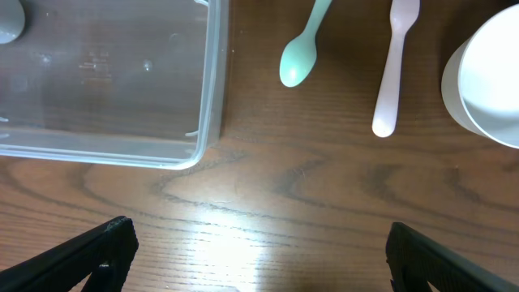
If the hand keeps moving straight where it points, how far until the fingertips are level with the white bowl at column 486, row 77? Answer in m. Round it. 0.19 m
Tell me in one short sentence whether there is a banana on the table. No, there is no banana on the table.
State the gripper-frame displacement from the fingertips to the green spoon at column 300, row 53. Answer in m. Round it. Right 0.04 m / up 0.05 m / forward 0.20 m
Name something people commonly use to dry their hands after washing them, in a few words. A towel
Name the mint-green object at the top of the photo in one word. Spoon
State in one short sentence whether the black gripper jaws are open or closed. The gripper jaws are open.
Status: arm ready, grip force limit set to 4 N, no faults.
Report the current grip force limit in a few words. 4 N
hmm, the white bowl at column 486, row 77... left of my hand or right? Right
